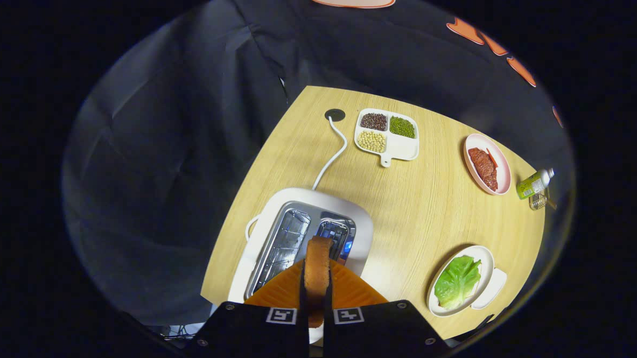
Give the depth of the toaster at pixel 363,227 relative to the camera. (Unit: mm)
165
Give the depth of the wooden table at pixel 426,206 relative to the camera. (Unit: mm)
319
Give the depth of the surface at 208,109 relative to the camera. (Unit: mm)
546
Give the depth of the surface at 349,196 relative to the camera. (Unit: mm)
353
Give the depth of the surface at 308,68 relative to the camera. (Unit: mm)
657
